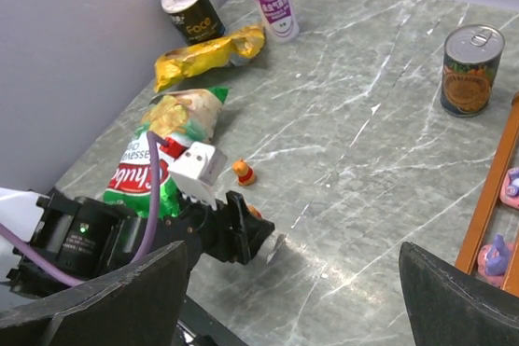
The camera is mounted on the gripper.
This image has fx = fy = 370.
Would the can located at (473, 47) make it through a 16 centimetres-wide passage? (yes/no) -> Yes.
